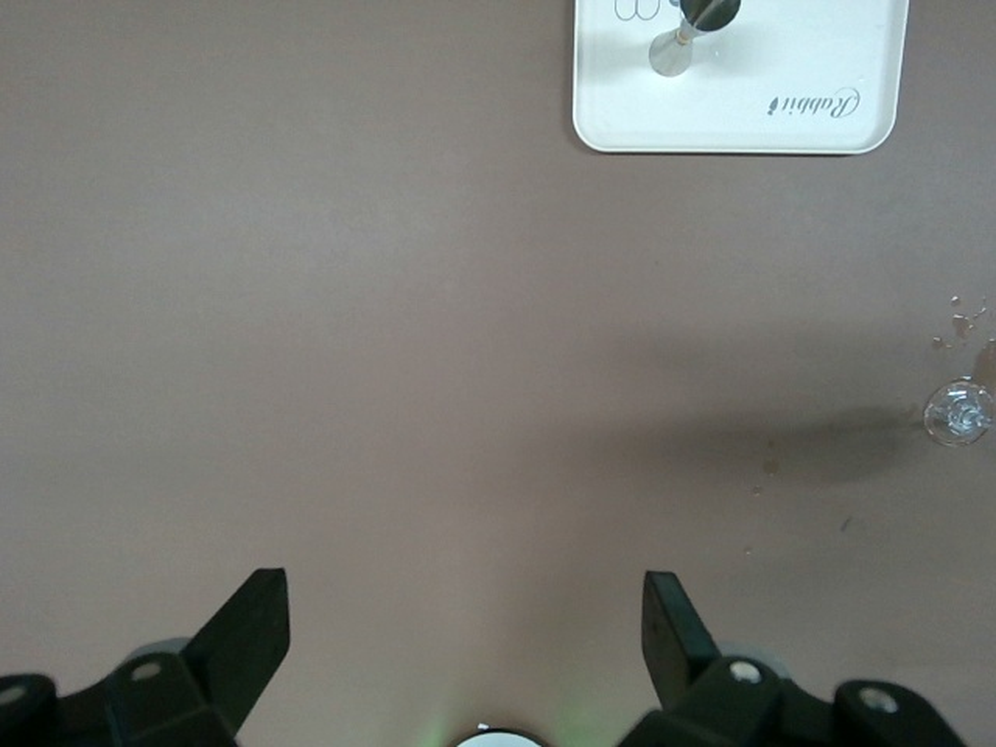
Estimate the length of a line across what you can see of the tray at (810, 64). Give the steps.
Real span ≈ 31.3 cm
Edge pixels: (573, 77), (900, 77)
Apparent span = 900 - 573 = 327 px
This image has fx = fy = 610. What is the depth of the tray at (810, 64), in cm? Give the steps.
Distance = focal length × real span / apparent span = 610 × 31.3 / 327 = 58.4 cm
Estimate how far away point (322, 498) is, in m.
0.655
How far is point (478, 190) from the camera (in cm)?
59.7
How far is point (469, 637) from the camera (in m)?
0.683
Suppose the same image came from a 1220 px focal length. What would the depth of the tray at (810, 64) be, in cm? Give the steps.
Distance = focal length × real span / apparent span = 1220 × 31.3 / 327 = 116.8 cm
